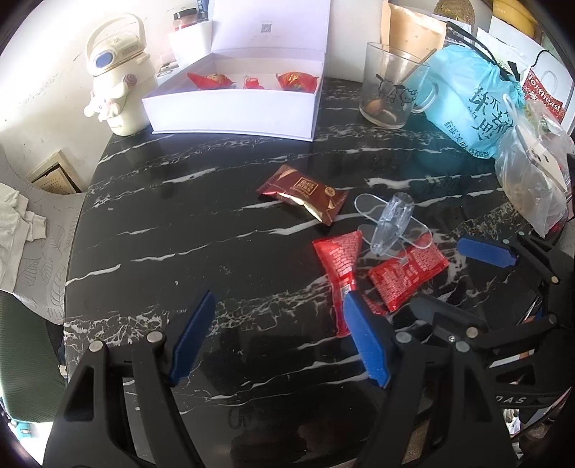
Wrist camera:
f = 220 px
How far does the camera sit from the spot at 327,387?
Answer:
11 centimetres.
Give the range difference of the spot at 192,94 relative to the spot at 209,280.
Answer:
5 centimetres.
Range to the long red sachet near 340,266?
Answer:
14 centimetres.
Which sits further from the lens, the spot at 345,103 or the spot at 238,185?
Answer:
The spot at 345,103.
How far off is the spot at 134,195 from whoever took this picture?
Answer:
20 centimetres.
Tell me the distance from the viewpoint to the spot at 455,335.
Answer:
8 centimetres.
